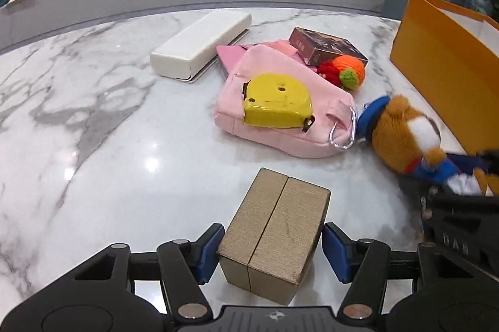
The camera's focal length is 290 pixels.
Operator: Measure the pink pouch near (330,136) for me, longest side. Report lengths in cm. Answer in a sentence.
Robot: Measured along its longest side, the pink pouch near (330,136) is about 11.6 centimetres.
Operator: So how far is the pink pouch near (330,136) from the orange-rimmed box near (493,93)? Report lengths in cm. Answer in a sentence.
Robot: The distance of the pink pouch near (330,136) from the orange-rimmed box near (493,93) is about 18.4 centimetres.
